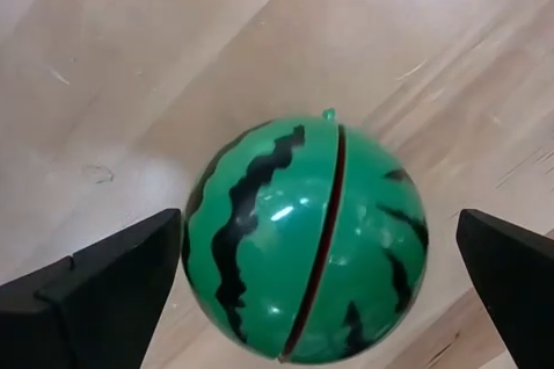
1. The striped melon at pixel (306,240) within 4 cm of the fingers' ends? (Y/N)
Y
